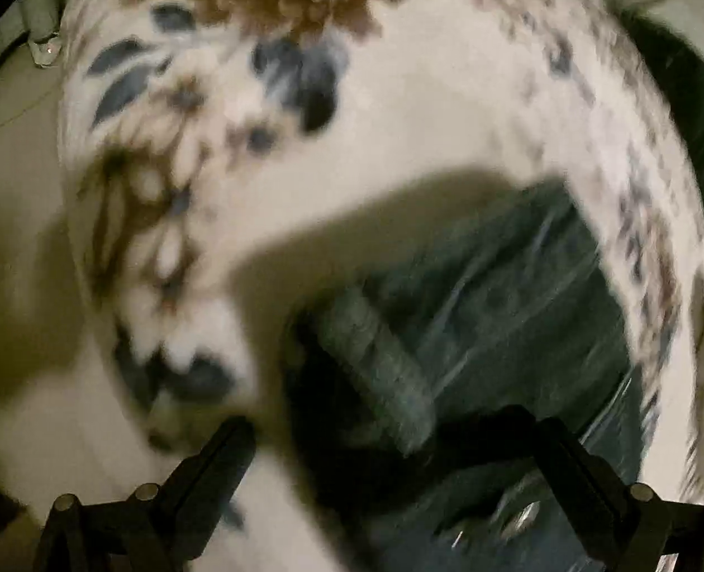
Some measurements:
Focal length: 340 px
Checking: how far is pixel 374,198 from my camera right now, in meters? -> It's about 0.130 meters away.
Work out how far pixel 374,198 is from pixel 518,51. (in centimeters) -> Roughly 15.7 centimeters.
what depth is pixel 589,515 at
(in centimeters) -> It's about 5.5 centimeters away.
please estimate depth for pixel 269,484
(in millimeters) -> Around 104 millimeters.
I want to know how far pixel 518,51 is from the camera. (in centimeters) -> About 16.6 centimeters.
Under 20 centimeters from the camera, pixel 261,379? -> Yep
